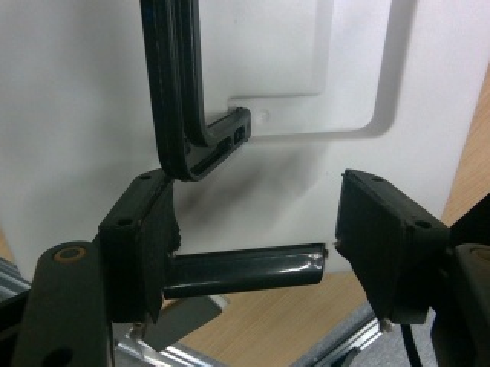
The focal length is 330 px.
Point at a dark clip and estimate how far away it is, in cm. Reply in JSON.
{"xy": [247, 269], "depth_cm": 13.2}
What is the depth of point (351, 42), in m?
0.110
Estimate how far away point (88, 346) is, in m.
0.049
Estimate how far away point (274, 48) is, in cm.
10.7
